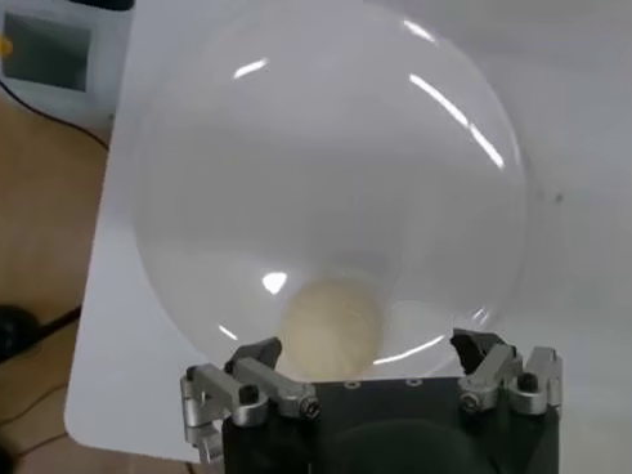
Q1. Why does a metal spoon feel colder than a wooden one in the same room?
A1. Metal conducts heat away from your hand faster than wood does, so it feels colder even at the same temperature.

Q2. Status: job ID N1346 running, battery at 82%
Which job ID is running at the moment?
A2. N1346

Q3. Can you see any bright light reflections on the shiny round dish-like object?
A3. Yes, several bright reflections show on its glossy surface.

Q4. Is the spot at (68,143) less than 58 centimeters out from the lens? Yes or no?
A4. no

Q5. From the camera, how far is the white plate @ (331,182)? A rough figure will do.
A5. roughly 36 centimeters

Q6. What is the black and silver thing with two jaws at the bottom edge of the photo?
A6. It is the gripper that the camera is mounted on.

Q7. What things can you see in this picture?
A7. I can see a shiny round dish-like object, a rounded beige item, a white tabletop, a black and silver gripper, and some dark cables over a brown floor.

